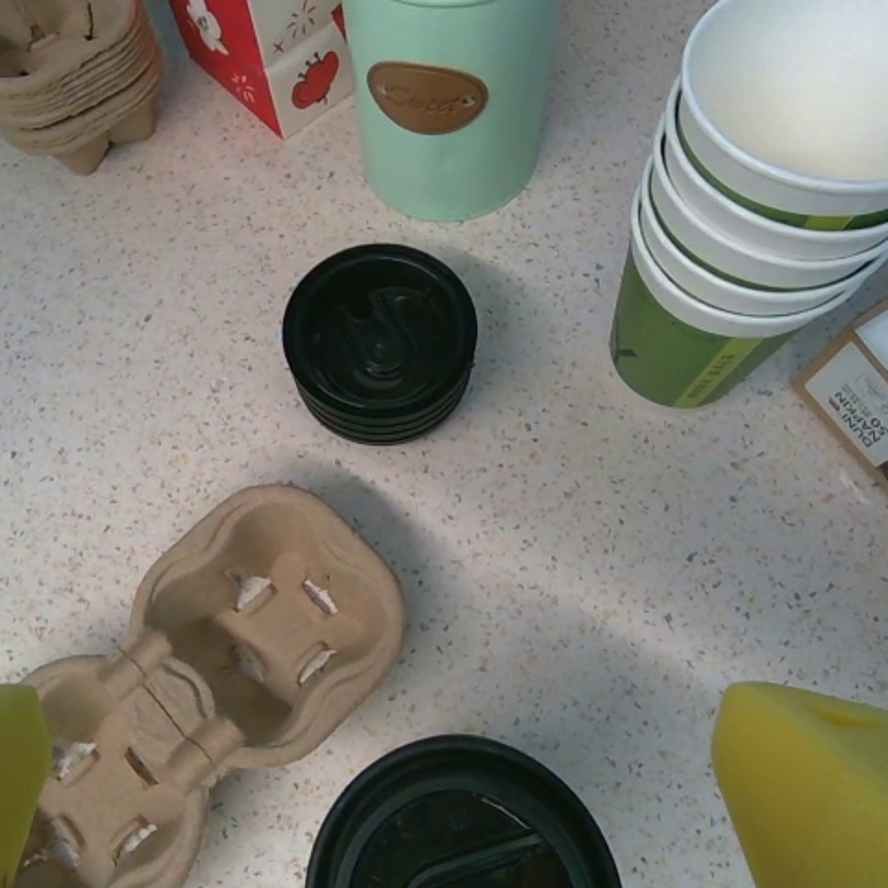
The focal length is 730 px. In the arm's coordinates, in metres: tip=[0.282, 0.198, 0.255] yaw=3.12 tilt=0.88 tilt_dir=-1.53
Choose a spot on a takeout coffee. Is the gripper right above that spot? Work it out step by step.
Takeout coffee: pixel (461, 822)
Going straight down, the gripper lands at: (413, 748)
Gap right in the picture ≈ 0.013 m
Gap up in the picture ≈ -0.020 m
Picture right, in the arm's axes = (cos(yaw), sin(yaw)) = (cos(3.12), sin(3.12)) = (-1.000, 0.022)
Picture up, in the arm's axes = (-sin(yaw), cos(yaw)) = (-0.022, -1.000)
Move = gap right × picture right + gap up × picture up = 0.013 × (-1.000, 0.022) + (-0.020) × (-0.022, -1.000) = (-0.013, 0.020) m
Goal = tip + move = (0.282, 0.198) + (-0.013, 0.020) = (0.269, 0.218) m
Distance to move = √((-0.013)² + 0.020²) = 0.024 m
Lined up (within 0.02 m)? 0.024 ≥ 0.02, so no
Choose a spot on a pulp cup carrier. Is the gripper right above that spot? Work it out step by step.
Pulp cup carrier: pixel (263, 620)
Going straight down, the gripper lands at: (413, 748)
Gap right in the picture ≈ -0.072 m
Gap up in the picture ≈ 0.059 m
Picture right, in the arm's axes = (cos(yaw), sin(yaw)) = (cos(3.12), sin(3.12)) = (-1.000, 0.022)
Picture up, in the arm's axes = (-sin(yaw), cos(yaw)) = (-0.022, -1.000)
Move = gap right × picture right + gap up × picture up = -0.072 × (-1.000, 0.022) + 0.059 × (-0.022, -1.000) = (0.071, -0.061) m
Goal = tip + move = (0.282, 0.198) + (0.071, -0.061) = (0.353, 0.137) m
Distance to move = √(0.071² + (-0.061)²) = 0.094 m
Lined up (within 0.02 m)? 0.094 ≥ 0.02, so no
